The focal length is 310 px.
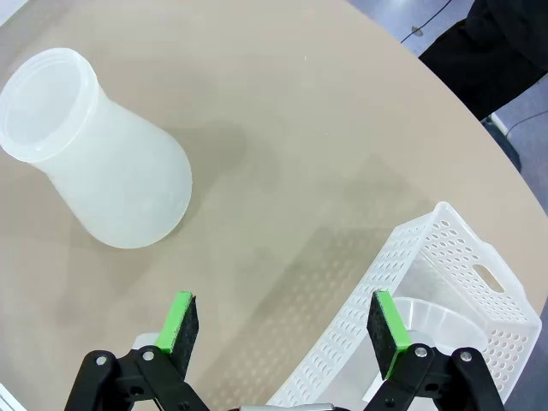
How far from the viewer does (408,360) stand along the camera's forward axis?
8.5 centimetres

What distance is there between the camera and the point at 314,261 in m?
0.269

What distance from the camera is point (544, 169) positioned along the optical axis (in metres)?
1.237

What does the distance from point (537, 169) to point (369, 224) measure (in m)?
1.616

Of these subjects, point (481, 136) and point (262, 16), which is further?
point (481, 136)

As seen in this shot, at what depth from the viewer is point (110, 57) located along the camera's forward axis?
258mm

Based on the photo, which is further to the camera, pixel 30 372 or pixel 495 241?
pixel 495 241

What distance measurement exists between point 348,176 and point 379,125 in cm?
6.9

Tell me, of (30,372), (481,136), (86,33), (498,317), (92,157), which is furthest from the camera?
(481,136)

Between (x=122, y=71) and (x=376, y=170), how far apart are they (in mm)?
268

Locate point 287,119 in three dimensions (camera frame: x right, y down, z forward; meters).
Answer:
(0.010, -0.084, 0.281)

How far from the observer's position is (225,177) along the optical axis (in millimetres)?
264

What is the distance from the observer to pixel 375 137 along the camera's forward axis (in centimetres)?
29.5

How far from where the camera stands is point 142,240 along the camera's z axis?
0.232m

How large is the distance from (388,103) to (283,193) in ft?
0.504

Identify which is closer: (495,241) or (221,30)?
(221,30)

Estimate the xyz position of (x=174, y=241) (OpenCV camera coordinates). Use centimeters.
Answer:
(-8.5, 2.7, 25.0)

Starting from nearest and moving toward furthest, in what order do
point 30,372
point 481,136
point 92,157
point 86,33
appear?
point 92,157, point 30,372, point 86,33, point 481,136

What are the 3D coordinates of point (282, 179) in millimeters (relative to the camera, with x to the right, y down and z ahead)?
(5, -27, 273)

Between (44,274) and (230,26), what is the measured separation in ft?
1.001

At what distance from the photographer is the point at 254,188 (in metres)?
0.267

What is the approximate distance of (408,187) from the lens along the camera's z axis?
295 mm

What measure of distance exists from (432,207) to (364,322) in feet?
0.513
